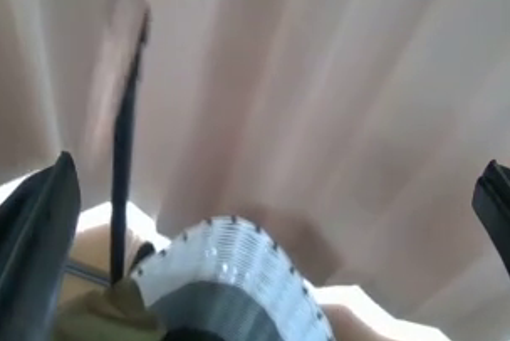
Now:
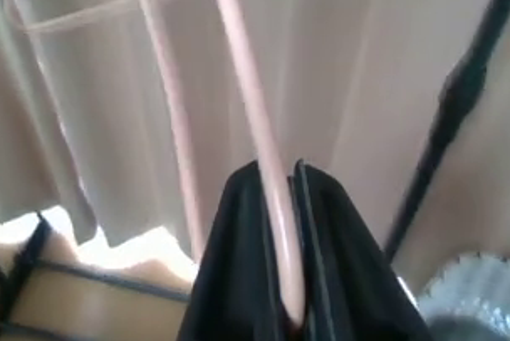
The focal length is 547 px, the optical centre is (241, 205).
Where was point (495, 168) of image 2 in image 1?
[290, 131]
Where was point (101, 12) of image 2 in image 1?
out of view
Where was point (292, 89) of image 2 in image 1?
[61, 10]
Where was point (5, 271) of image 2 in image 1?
out of view
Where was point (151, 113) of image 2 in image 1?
out of view
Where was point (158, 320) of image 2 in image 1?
out of view
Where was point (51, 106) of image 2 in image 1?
out of view
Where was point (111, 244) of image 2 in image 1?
out of view
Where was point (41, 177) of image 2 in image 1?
out of view
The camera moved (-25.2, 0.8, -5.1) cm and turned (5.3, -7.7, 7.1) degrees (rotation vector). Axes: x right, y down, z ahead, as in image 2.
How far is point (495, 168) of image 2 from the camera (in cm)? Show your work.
In image 1: (290, 131)
Lens distortion: small
With the camera's turn undone = (290, 131) rotated by (-5.3, 7.7, -7.1) degrees = (358, 171)
Parallax in x = 358 − 495 = -137 px
Pixels from centre = 358 − 241 = 117 px
Depth = (focal length × move right − pixels from centre × move ahead) ÷ parallax = (547 × (-25.2) − 117 × (-5.1)) ÷ (-137) = (-13784.4 − (-596.7)) ÷ (-137) = -13187.7 ÷ (-137) = 96.3 cm
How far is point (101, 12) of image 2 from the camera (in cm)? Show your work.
In image 1: out of view, so can't triangulate
Estimated depth ≈ 76.3 cm
